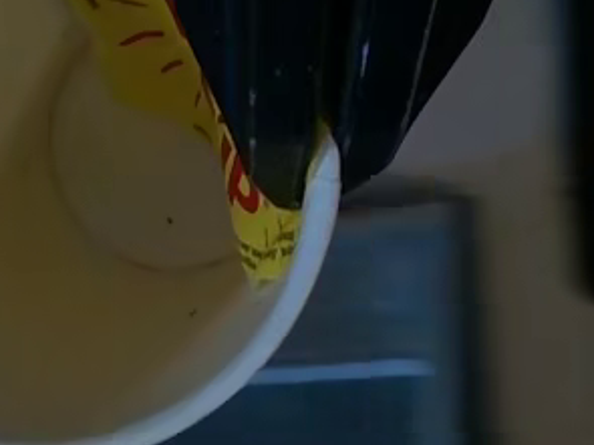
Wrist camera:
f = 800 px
Is the spot at <1, 192> nearer the camera than the spot at <274, 103>, or is it the reverse? the spot at <274, 103>
What is the distance between the camera and the spot at <321, 131>? 87mm
The spot at <234, 357> or the spot at <109, 266>, farther from camera? the spot at <109, 266>
The spot at <274, 103> and the spot at <1, 192>: distance? 106mm
